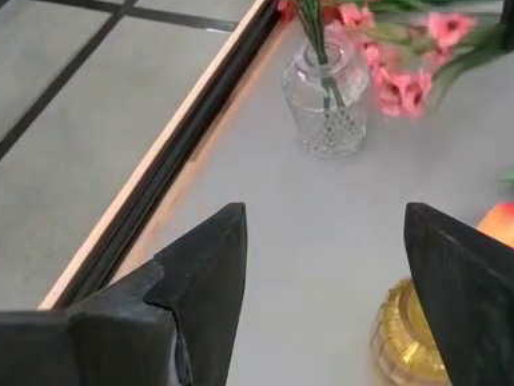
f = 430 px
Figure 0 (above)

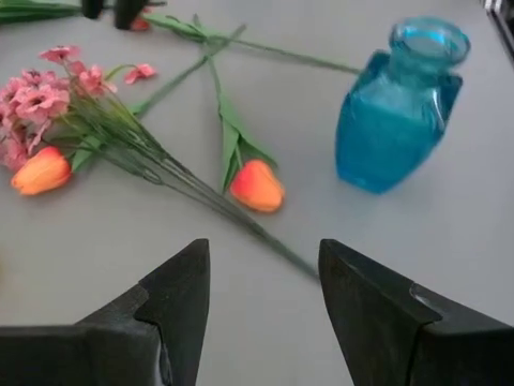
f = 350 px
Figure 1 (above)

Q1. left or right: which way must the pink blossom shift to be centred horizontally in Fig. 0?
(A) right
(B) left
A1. (B) left

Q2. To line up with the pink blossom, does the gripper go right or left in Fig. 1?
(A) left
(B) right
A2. (A) left

